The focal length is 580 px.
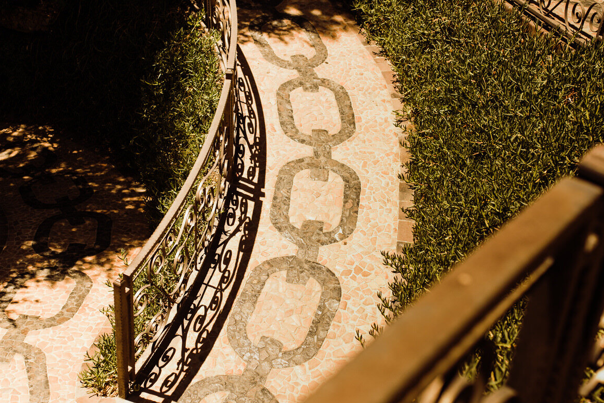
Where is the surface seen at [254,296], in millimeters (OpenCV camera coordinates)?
(-386, 765, 4691)

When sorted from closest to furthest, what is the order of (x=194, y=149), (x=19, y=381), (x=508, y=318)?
(x=508, y=318) → (x=19, y=381) → (x=194, y=149)

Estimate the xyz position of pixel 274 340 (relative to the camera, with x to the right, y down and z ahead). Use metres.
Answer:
(-0.20, 1.04, 4.39)

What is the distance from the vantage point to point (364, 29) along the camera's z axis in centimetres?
744

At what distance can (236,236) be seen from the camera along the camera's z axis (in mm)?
5144

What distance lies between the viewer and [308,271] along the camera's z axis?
486cm

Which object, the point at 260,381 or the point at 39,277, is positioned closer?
the point at 260,381

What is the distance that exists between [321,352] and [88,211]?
400cm

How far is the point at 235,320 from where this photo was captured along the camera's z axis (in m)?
4.54

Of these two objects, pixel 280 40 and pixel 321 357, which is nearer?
pixel 321 357

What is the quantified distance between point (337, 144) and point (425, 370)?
534cm

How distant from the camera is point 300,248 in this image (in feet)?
16.5

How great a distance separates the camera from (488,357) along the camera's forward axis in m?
1.09

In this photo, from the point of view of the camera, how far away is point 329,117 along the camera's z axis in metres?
6.25

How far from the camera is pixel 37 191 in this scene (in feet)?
24.2

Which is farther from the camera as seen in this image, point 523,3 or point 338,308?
point 523,3

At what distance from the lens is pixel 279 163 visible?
574 cm

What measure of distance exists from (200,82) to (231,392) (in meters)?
3.72

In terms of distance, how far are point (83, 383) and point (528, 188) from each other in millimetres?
3819

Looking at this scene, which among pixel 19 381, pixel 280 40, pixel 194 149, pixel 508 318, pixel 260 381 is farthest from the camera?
pixel 280 40

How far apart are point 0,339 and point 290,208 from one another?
297cm

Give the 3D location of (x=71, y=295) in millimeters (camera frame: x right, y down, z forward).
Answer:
(-2362, 964, 5972)

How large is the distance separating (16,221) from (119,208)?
1.20m
